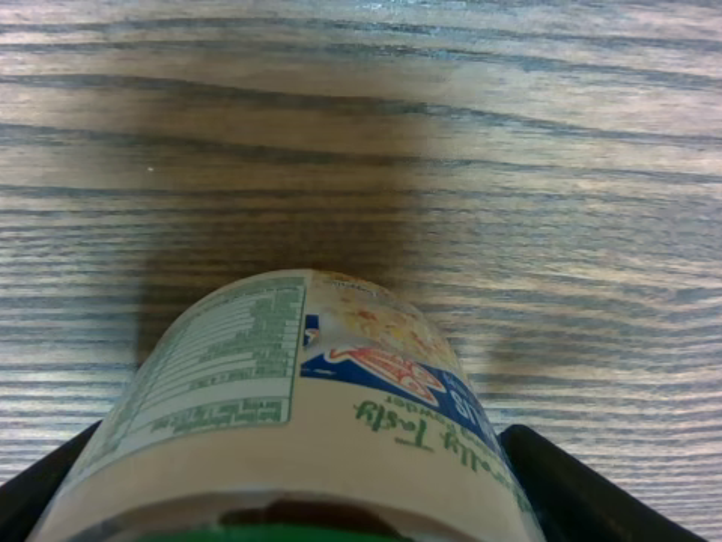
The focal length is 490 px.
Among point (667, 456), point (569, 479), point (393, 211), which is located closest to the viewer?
point (569, 479)

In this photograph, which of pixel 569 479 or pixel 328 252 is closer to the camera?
pixel 569 479

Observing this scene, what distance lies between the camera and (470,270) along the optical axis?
0.099 meters

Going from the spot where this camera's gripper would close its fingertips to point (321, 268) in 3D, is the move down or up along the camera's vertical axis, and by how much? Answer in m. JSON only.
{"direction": "up", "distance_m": 0.035}

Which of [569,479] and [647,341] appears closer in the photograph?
[569,479]

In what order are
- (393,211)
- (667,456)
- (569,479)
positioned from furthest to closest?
(667,456) → (393,211) → (569,479)

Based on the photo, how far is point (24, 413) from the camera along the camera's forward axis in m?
0.103

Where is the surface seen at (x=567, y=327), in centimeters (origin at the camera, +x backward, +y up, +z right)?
(-10.5, -1.2, 4.3)

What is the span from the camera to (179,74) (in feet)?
0.270

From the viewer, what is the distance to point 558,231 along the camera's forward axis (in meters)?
0.097

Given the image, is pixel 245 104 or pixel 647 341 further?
pixel 647 341

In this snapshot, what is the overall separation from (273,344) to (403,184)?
3.9cm

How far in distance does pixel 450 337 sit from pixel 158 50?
0.255ft

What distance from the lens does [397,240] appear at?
0.096 m

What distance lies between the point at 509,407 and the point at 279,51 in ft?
0.286

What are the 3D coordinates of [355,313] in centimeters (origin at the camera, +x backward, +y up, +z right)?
(-8.5, -0.7, -0.1)

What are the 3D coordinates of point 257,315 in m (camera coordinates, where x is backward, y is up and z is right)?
(-0.083, -0.008, -0.018)

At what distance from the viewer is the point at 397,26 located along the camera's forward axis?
0.271 feet

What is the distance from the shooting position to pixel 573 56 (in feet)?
0.284

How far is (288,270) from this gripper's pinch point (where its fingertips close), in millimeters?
35

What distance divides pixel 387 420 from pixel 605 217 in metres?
0.063

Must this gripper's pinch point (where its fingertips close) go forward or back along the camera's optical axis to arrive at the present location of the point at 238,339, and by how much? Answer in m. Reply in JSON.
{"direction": "back", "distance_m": 0.018}

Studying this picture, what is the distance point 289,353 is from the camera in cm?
7.2

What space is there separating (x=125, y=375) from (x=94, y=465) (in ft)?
0.146

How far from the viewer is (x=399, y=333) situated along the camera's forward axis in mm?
86

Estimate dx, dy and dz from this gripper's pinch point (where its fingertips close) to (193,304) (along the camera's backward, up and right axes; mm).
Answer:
(-2, 28, -27)

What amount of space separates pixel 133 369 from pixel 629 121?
109mm
